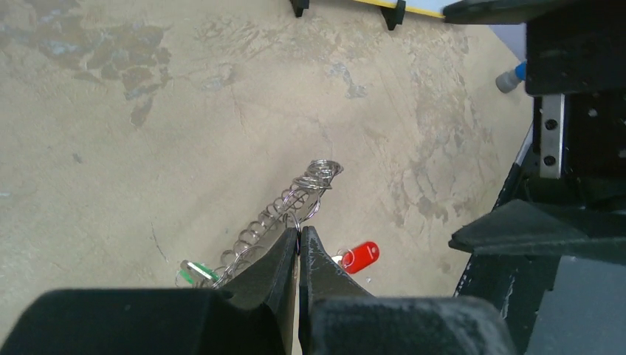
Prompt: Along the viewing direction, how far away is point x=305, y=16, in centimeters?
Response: Point x=305, y=16 sits about 41.1 centimeters away.

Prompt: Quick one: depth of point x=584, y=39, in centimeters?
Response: 14.7 centimeters, roughly.

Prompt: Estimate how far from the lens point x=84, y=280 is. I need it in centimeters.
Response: Roughly 23.9 centimeters from the viewpoint.

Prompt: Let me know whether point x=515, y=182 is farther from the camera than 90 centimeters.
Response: No

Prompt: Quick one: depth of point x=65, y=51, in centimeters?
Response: The camera is 28.4 centimeters from point x=65, y=51.

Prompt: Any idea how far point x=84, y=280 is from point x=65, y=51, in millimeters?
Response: Close to 205 millimeters.

